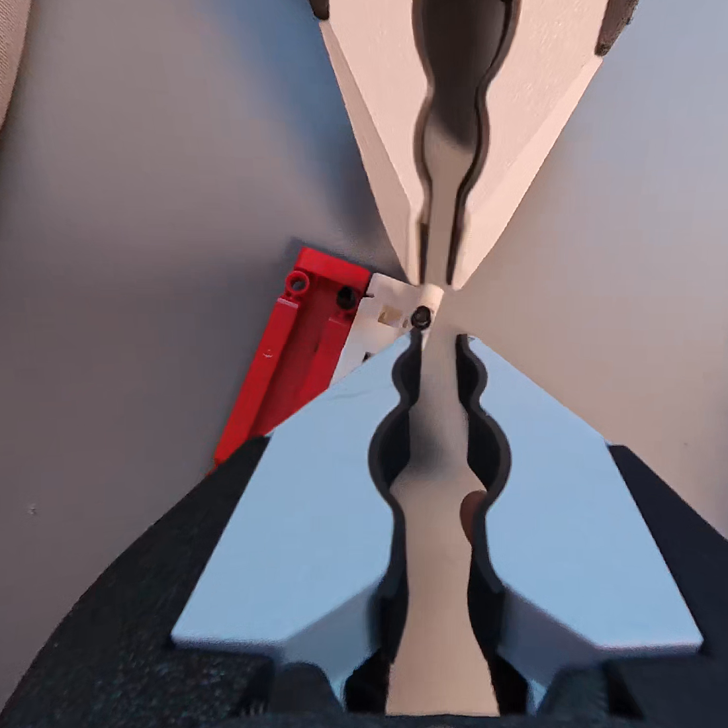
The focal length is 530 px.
Measured from the camera, the surface at (x=343, y=484) is 8.6 cm away.
Taking the surface at (x=475, y=212) as the reference, the surface at (x=725, y=120) is farther away by 4.4 cm.
The surface at (x=423, y=453) appears at a camera distance of 16.8 cm.
Of the surface at (x=5, y=435) and the surface at (x=357, y=13), the shallower in depth is the surface at (x=357, y=13).
